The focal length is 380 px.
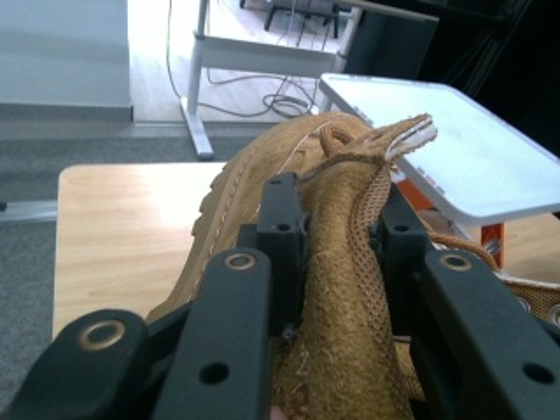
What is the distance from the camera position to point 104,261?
1.272 feet

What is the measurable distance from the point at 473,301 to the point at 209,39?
1789 mm

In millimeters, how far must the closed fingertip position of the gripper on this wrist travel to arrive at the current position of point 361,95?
359

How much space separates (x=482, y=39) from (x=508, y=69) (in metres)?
0.168

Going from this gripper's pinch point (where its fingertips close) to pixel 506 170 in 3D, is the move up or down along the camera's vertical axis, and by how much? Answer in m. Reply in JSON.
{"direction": "up", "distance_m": 0.042}

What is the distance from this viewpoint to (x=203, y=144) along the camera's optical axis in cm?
166.4

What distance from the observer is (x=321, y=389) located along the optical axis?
72mm

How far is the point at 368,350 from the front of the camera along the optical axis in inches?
2.91

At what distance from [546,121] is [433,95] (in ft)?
4.049

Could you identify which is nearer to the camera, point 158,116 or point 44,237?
point 44,237

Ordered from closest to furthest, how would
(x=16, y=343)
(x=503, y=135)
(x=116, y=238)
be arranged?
(x=116, y=238) → (x=503, y=135) → (x=16, y=343)

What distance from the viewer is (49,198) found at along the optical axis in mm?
1270

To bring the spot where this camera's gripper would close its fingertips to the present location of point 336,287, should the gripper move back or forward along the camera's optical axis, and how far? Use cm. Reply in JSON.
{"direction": "back", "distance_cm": 2.9}

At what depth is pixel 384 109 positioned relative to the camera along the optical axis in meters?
0.415

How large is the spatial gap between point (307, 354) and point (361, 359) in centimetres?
1.2

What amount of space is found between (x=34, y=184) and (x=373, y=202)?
1.469 metres

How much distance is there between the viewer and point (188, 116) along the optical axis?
1809 millimetres

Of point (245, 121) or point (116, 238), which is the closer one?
point (116, 238)

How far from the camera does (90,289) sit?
36.0cm

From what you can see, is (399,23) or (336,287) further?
(399,23)

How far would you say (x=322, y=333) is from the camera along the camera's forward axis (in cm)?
7.8

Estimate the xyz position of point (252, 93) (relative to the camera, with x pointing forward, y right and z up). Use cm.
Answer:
(223.9, -15.6, 68.2)

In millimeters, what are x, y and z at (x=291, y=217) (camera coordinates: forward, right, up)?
(89, 3, -2)

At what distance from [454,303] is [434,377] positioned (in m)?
0.015

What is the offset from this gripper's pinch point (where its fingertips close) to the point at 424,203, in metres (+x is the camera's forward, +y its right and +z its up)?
(0.216, 0.111, 0.007)

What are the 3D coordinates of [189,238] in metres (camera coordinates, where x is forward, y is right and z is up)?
(0.436, -0.101, -0.033)

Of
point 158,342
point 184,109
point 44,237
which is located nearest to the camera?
point 158,342
